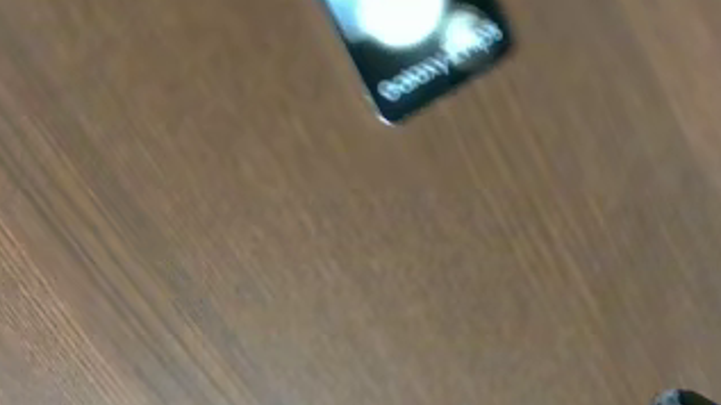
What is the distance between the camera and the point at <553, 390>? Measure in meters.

0.371 meters

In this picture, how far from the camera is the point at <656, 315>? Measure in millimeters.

381 millimeters

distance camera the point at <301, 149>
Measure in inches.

12.4 inches

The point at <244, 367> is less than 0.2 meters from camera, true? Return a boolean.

false

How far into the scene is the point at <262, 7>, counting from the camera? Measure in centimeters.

30.1 centimeters

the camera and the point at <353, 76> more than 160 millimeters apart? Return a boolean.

true

